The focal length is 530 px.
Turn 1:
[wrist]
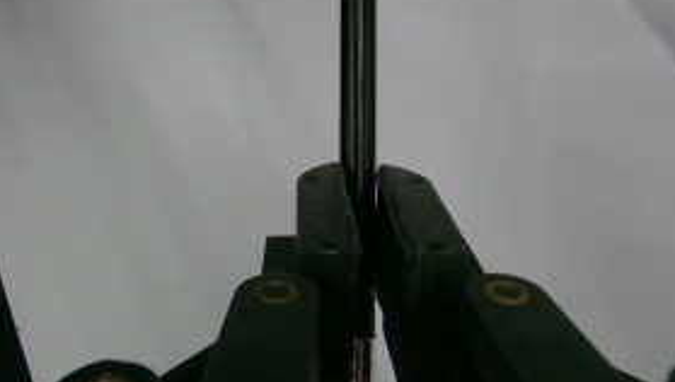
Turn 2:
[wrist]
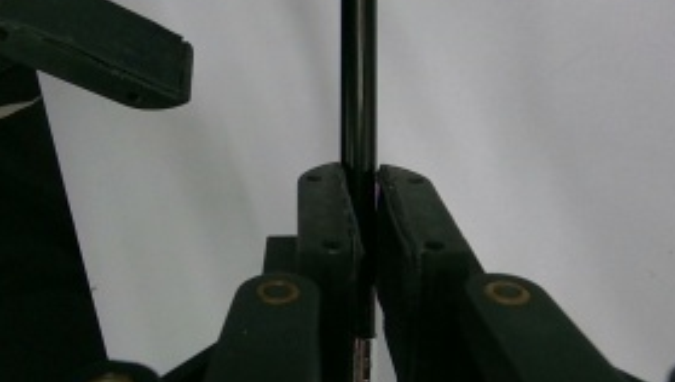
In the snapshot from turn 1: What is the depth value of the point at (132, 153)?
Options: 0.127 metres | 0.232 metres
0.232 metres

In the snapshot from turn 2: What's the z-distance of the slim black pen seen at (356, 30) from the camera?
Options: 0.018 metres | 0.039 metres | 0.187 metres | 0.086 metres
0.086 metres

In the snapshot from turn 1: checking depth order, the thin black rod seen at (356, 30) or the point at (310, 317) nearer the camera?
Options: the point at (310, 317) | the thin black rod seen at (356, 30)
the point at (310, 317)

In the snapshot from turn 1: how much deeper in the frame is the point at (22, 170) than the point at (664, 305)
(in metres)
0.031 metres

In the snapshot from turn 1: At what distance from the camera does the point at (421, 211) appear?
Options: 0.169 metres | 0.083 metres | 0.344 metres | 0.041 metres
0.083 metres

